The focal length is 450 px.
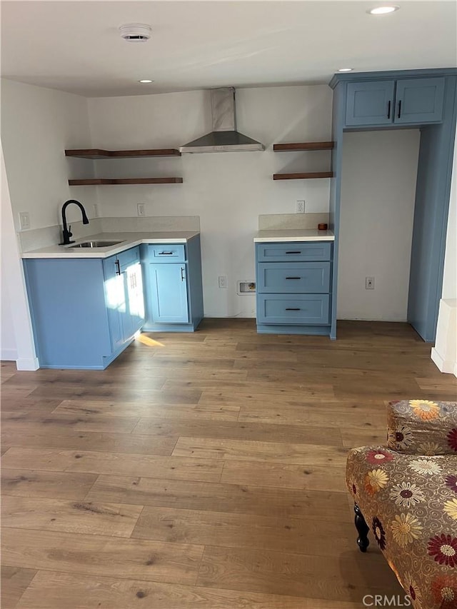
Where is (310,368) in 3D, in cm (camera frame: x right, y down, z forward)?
(64, 50, 352)

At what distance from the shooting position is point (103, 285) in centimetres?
346

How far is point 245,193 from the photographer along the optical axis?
4418mm

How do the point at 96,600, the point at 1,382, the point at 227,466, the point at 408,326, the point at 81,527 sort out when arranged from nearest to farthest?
the point at 96,600 → the point at 81,527 → the point at 227,466 → the point at 1,382 → the point at 408,326

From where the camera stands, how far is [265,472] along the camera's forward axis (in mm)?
2301

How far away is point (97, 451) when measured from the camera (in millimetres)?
2541

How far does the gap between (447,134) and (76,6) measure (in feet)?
9.33

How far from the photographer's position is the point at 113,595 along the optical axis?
65.2 inches

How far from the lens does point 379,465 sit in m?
1.60

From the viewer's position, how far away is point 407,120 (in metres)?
3.52

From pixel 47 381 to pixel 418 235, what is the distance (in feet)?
11.2

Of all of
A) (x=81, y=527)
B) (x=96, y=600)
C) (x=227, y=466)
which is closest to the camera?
(x=96, y=600)

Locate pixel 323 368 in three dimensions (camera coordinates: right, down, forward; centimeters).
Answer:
(73, 50, 350)

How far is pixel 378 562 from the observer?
176cm

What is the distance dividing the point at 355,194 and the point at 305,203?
1.52ft

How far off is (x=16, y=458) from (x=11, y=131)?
2.28 meters

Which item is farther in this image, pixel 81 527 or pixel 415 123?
pixel 415 123

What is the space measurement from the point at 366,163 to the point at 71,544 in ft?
12.4

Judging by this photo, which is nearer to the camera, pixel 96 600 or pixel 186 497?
pixel 96 600

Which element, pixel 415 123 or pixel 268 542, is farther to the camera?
pixel 415 123

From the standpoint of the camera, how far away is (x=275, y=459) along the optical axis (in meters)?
2.41

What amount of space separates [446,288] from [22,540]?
11.1 ft

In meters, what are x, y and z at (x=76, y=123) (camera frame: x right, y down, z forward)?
(-1.42, -1.68, 4.19)
